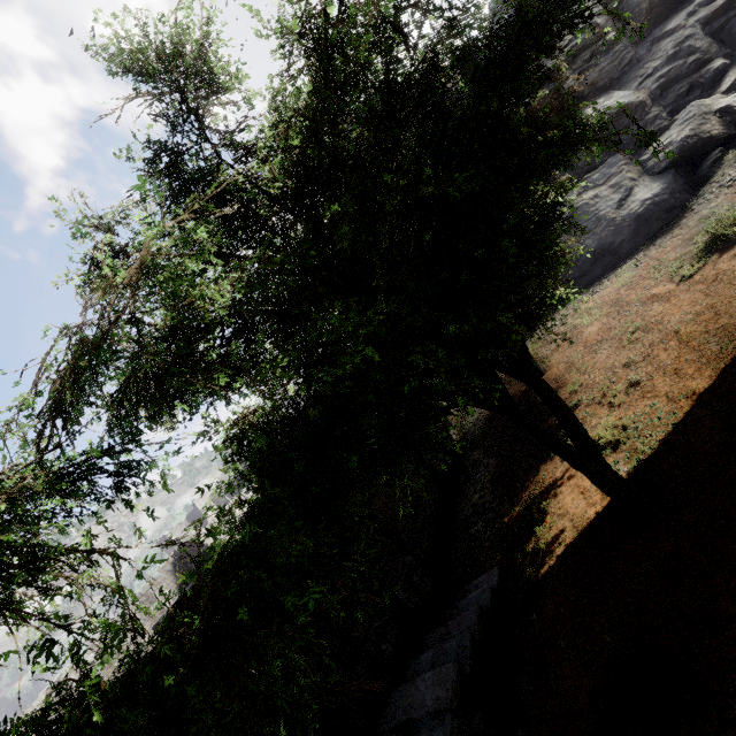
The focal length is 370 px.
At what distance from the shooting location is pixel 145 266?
106 inches

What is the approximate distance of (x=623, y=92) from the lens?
56.1ft

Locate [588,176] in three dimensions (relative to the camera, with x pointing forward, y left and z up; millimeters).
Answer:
(17703, -10594, 9211)

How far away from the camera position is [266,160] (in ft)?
19.3

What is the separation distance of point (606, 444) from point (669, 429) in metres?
1.46

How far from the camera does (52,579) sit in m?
2.29

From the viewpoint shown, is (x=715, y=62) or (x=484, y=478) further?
(x=715, y=62)

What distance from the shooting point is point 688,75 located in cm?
1622

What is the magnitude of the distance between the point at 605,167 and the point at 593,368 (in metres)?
11.1

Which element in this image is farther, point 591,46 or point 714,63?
point 591,46

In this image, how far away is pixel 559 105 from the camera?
62.5ft

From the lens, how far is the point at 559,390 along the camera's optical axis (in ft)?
43.2

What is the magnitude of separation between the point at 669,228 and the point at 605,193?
3.54 m

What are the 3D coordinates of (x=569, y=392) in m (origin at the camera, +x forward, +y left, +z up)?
(12.41, -6.80, -0.83)

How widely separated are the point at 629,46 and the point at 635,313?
1480cm

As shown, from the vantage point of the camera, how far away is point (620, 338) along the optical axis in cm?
1216

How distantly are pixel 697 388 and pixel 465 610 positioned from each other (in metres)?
7.55

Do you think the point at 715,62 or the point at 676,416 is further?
the point at 715,62

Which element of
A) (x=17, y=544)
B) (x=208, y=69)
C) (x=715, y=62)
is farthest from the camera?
(x=715, y=62)

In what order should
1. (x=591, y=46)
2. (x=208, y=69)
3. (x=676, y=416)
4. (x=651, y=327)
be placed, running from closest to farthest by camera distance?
1. (x=208, y=69)
2. (x=676, y=416)
3. (x=651, y=327)
4. (x=591, y=46)

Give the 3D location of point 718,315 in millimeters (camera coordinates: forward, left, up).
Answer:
(9320, -8869, 1325)

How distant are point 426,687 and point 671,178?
63.0 ft

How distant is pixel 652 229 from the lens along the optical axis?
50.0 ft
